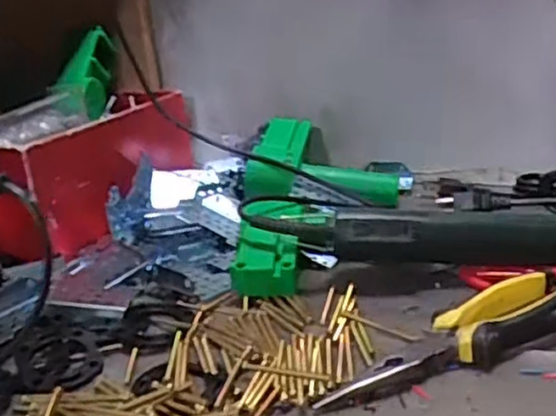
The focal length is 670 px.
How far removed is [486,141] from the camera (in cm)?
88.5

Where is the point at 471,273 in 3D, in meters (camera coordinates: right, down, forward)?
(0.145, 0.049, 0.499)

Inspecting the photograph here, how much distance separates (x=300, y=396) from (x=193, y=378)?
0.246 ft

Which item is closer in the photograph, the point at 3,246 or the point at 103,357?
the point at 103,357

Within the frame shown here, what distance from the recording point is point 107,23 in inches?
32.60

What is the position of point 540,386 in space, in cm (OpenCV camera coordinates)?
(14.6, 10.0, 37.0)

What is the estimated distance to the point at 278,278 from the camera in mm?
494

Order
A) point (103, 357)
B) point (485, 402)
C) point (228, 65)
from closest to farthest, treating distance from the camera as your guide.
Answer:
point (485, 402) < point (103, 357) < point (228, 65)

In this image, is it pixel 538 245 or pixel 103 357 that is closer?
pixel 103 357

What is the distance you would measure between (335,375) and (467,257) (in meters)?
0.164

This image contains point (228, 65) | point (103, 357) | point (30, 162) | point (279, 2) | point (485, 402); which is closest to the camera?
point (485, 402)

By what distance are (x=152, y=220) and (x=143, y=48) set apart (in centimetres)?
26.4

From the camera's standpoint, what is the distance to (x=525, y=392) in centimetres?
36.7

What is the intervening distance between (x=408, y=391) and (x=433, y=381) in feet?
0.058

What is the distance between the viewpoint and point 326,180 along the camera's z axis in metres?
0.664

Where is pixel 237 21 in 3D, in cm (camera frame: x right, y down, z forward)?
(-4.5, -20.8, 75.2)

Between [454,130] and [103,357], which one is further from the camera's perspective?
[454,130]

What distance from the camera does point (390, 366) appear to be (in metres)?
0.382

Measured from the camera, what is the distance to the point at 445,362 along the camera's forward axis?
15.28 inches

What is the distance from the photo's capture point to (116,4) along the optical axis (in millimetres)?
797

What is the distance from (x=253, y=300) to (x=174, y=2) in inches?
16.10

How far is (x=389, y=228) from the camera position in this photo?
0.489m

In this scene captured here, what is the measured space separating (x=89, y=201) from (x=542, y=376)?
1.419 ft
